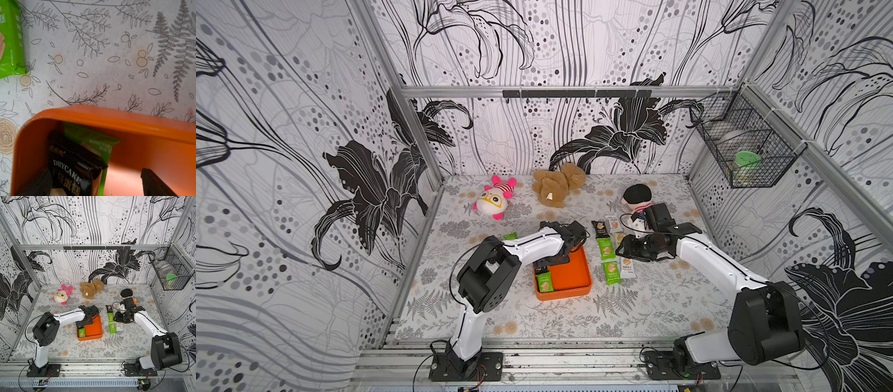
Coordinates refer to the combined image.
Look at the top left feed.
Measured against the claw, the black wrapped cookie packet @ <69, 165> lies left.
